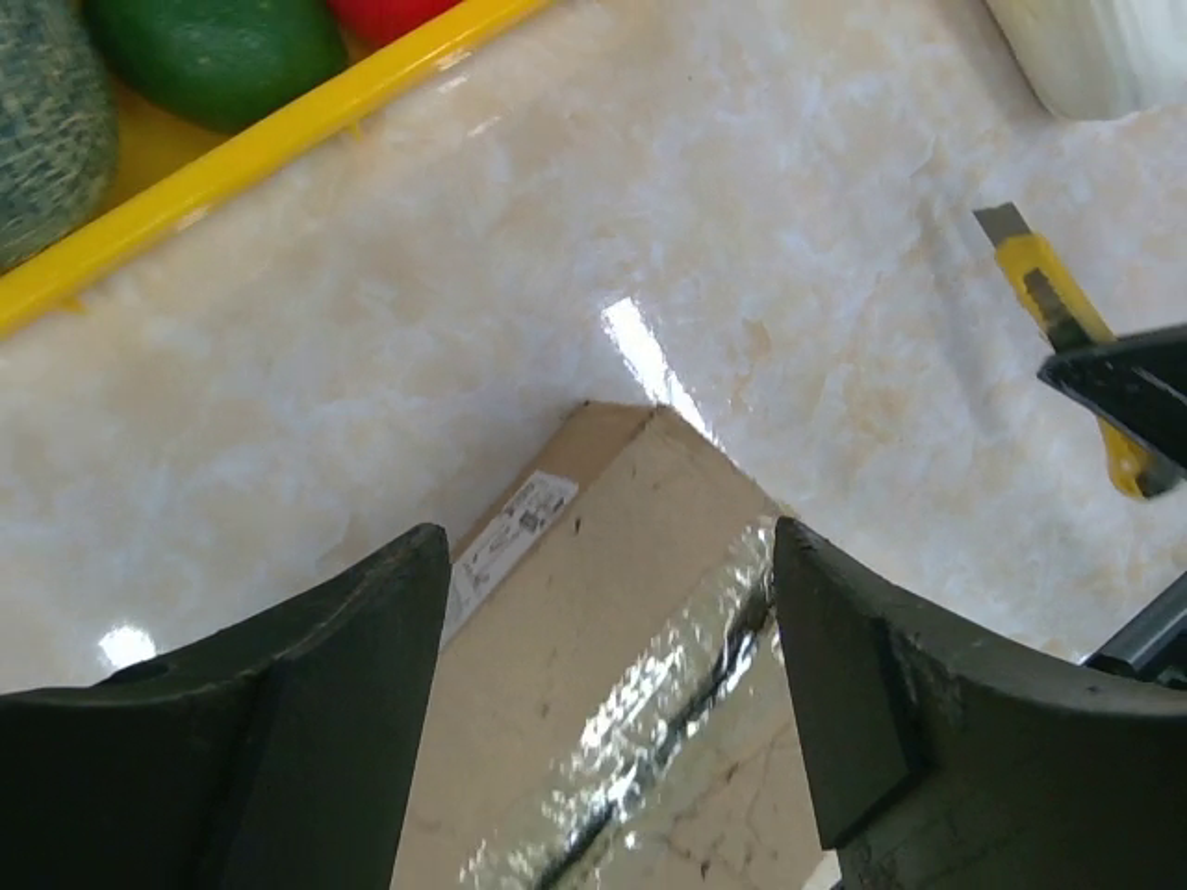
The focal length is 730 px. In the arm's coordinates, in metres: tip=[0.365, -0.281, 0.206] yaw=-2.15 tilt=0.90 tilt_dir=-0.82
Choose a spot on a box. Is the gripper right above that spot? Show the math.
Box: pixel (603, 583)
Spot straight below the gripper: (498, 485)
Gap right in the picture ≈ 0.023 m
Gap up in the picture ≈ -0.027 m
Picture right, in the arm's axes = (cos(yaw), sin(yaw)) = (cos(-2.15), sin(-2.15)) = (-0.547, -0.837)
Picture up, in the arm's axes = (-sin(yaw), cos(yaw)) = (0.837, -0.547)
Move = gap right * picture right + gap up * picture up = 0.023 * (-0.547, -0.837) + (-0.027) * (0.837, -0.547) = (-0.035, -0.004) m
Target = tip + move = (0.365, -0.281) + (-0.035, -0.004) = (0.330, -0.285) m
Length of the move = sqrt((-0.035)^2 + (-0.004)^2) = 0.035 m
Lined up (within 0.02 m)? 0.035 >= 0.02, so no
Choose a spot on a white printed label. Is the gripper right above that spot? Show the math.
White printed label: pixel (542, 499)
Spot straight below the gripper: (498, 485)
Gap right in the picture ≈ 0.007 m
Gap up in the picture ≈ -0.001 m
Picture right, in the arm's axes = (cos(yaw), sin(yaw)) = (cos(-2.15), sin(-2.15)) = (-0.547, -0.837)
Picture up, in the arm's axes = (-sin(yaw), cos(yaw)) = (0.837, -0.547)
Move = gap right * picture right + gap up * picture up = 0.007 * (-0.547, -0.837) + (-0.001) * (0.837, -0.547) = (-0.005, -0.005) m
Target = tip + move = (0.365, -0.281) + (-0.005, -0.005) = (0.360, -0.286) m
Length of the move = sqrt((-0.005)^2 + (-0.005)^2) = 0.007 m
Lined up (within 0.02 m)? 0.007 < 0.02, so yes
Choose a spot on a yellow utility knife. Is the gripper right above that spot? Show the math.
Yellow utility knife: pixel (1045, 286)
Spot straight below the gripper: (498, 485)
Gap right in the picture ≈ 0.234 m
Gap up in the picture ≈ 0.086 m
Picture right, in the arm's axes = (cos(yaw), sin(yaw)) = (cos(-2.15), sin(-2.15)) = (-0.547, -0.837)
Picture up, in the arm's axes = (-sin(yaw), cos(yaw)) = (0.837, -0.547)
Move = gap right * picture right + gap up * picture up = 0.234 * (-0.547, -0.837) + 0.086 * (0.837, -0.547) = (-0.056, -0.243) m
Target = tip + move = (0.365, -0.281) + (-0.056, -0.243) = (0.309, -0.524) m
Length of the move = sqrt((-0.056)^2 + (-0.243)^2) = 0.249 m
Lined up (within 0.02 m)? 0.249 >= 0.02, so no
